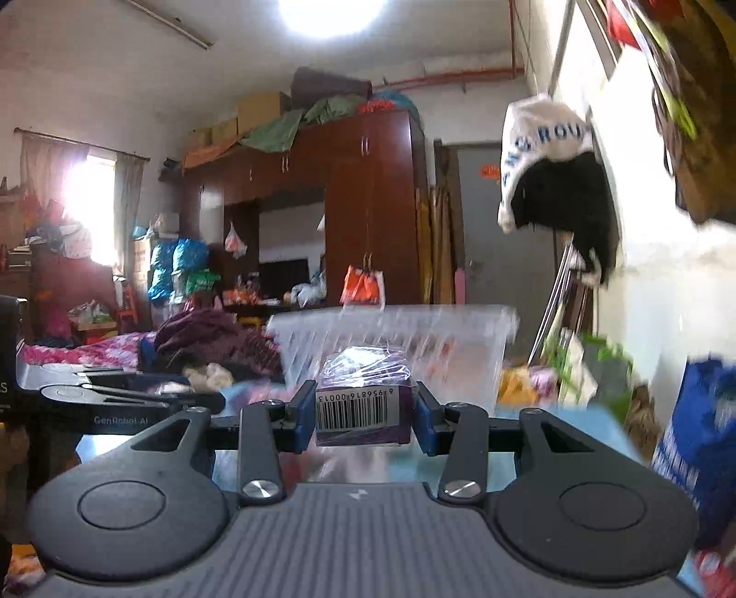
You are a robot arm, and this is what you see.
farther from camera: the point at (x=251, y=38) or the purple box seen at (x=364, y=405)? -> point at (x=251, y=38)
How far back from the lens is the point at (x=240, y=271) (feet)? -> 11.1
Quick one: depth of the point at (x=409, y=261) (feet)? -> 8.4
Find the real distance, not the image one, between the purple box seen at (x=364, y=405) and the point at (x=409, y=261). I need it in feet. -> 8.2
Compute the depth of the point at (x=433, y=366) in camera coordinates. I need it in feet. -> 1.0
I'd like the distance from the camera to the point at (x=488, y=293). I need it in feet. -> 8.7
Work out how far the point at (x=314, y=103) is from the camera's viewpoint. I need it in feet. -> 9.1
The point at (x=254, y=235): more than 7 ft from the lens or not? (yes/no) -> yes
